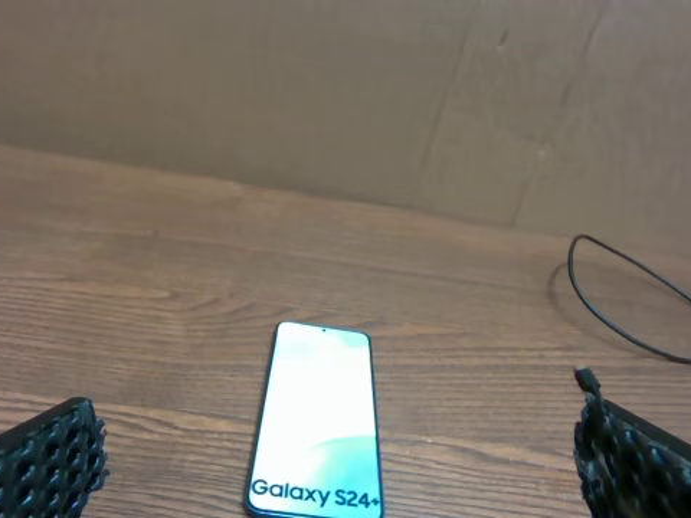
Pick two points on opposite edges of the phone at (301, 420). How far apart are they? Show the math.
Physical span: about 7.5 cm
Opposite edges: (259, 420), (376, 420)
Span in the image = 376 - 259 = 117 px
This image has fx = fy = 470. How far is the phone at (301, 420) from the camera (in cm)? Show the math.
Distance from the camera = focal length * physical span / span in the image = 470 * 7.5 / 117 = 30.1 cm
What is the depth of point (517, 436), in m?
0.324
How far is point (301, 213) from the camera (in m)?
0.563
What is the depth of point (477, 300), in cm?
47.0
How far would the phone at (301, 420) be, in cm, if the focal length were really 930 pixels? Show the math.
Distance from the camera = focal length * physical span / span in the image = 930 * 7.5 / 117 = 59.6 cm
